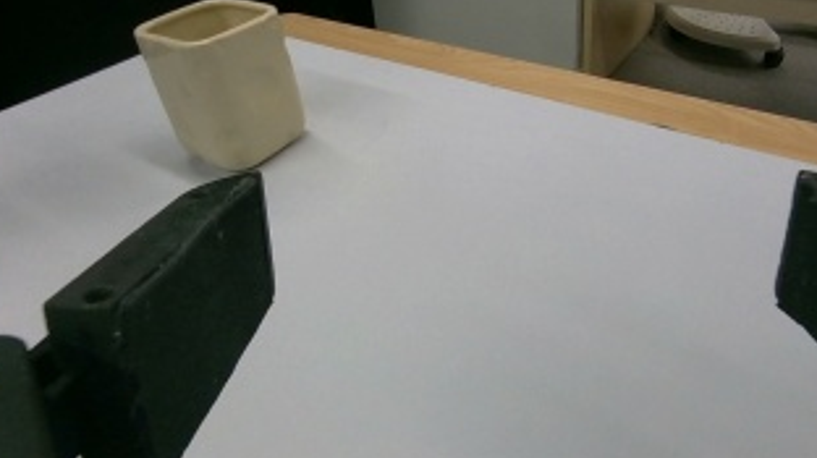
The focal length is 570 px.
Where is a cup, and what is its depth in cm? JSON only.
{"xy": [210, 45], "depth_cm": 36.7}
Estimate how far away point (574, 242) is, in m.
0.343
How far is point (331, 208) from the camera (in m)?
0.387
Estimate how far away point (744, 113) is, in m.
0.482
